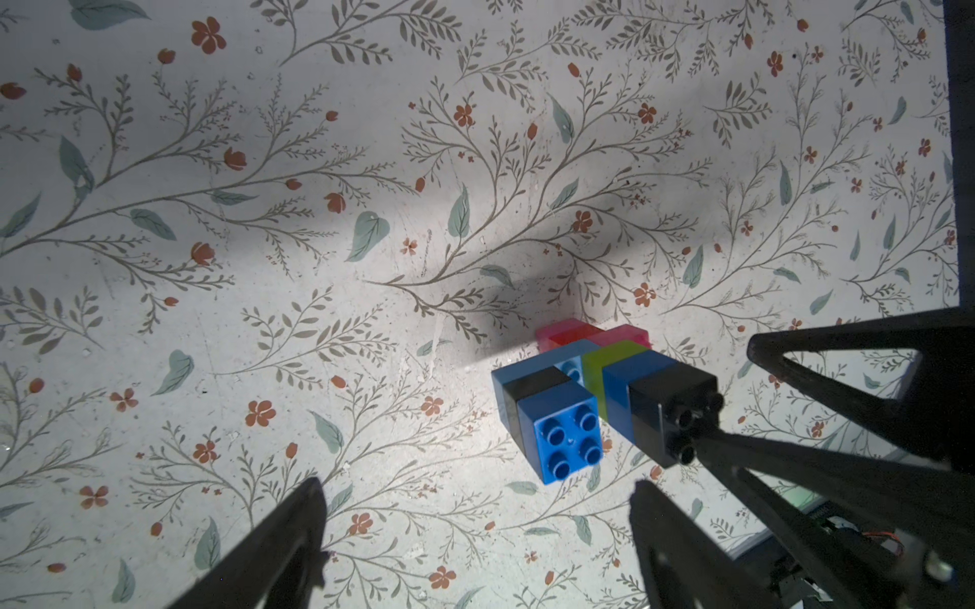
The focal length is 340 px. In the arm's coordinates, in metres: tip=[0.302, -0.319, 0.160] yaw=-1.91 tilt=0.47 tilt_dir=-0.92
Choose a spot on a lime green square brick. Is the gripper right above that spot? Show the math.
Lime green square brick: pixel (621, 349)
Spot straight below the gripper: (431, 368)
Offset right in the image ≈ 0.094 m
Offset up in the image ≈ 0.020 m
Image right, in the arm's axes = (cos(yaw), sin(yaw)) = (cos(-1.91), sin(-1.91)) = (-0.333, -0.943)
Image up, in the arm's axes = (-sin(yaw), cos(yaw)) = (0.943, -0.333)
Move = offset right × image right + offset up × image up = 0.094 × (-0.333, -0.943) + 0.020 × (0.943, -0.333) = (-0.012, -0.095) m
New position = tip + move = (0.302, -0.319) + (-0.012, -0.095) = (0.290, -0.414) m
Length of the move = √((-0.012)² + (-0.095)²) = 0.096 m
Lined up (within 0.02 m)? 0.096 ≥ 0.02, so no
